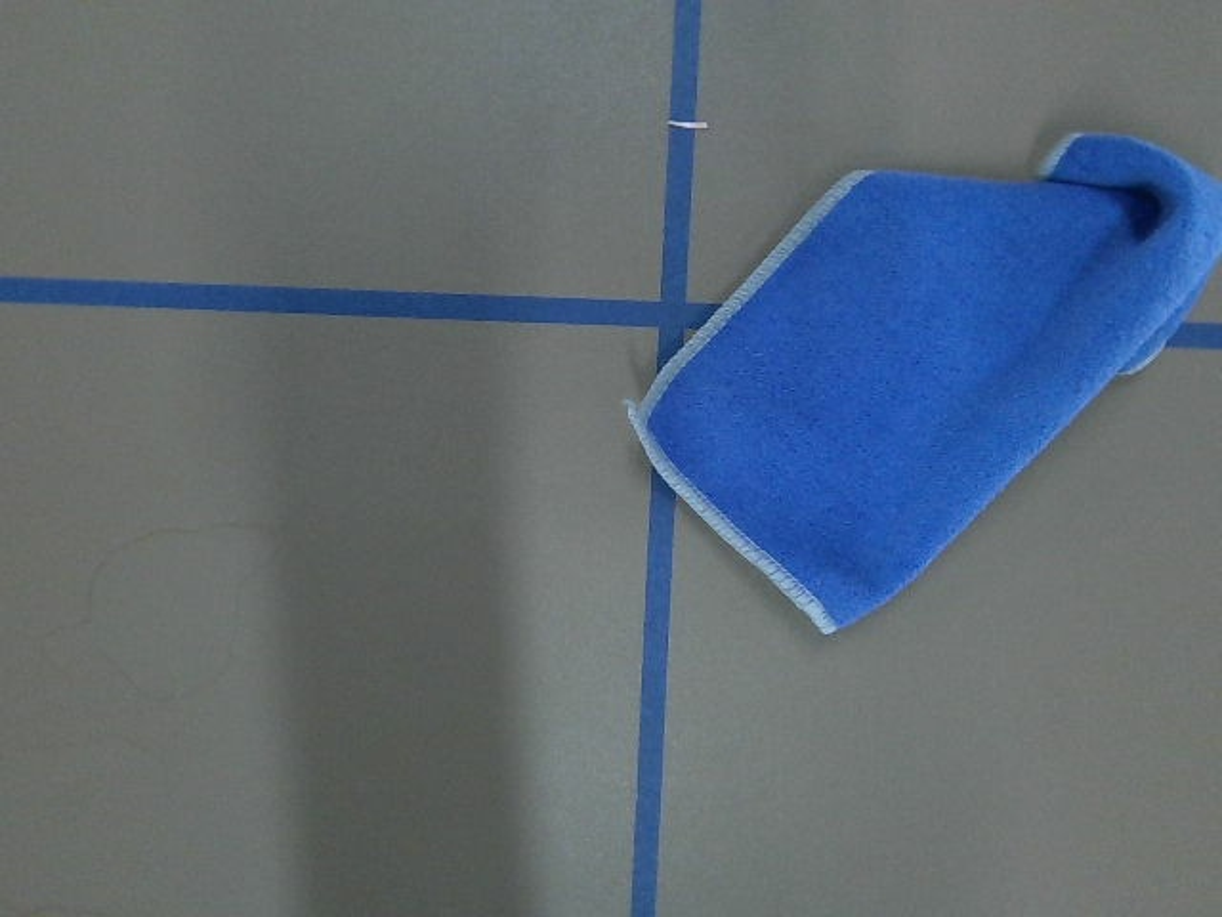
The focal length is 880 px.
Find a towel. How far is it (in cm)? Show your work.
Location: (915, 402)
Opposite edges: (714, 529), (1137, 140)
Apparent size = √((1137 − 714)² + (529 − 140)²) = 575 px
Physical size ≈ 20.3 cm
Depth = focal length × physical size ÷ apparent size = 880 × 20.3 ÷ 575 = 31.1 cm
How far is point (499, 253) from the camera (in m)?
0.345
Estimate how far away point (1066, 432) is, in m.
0.349
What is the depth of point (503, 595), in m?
0.354
